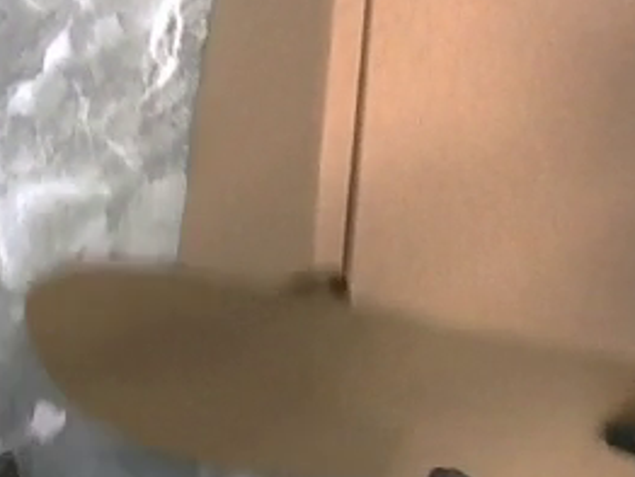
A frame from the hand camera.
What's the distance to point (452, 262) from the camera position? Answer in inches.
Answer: 5.4 in.
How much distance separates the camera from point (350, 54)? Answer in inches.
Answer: 5.4 in.
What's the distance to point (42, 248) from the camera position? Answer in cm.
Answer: 16.1 cm.
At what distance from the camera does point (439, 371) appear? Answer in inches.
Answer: 5.7 in.
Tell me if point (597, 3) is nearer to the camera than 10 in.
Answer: Yes.
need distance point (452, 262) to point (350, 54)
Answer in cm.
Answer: 3.2 cm.
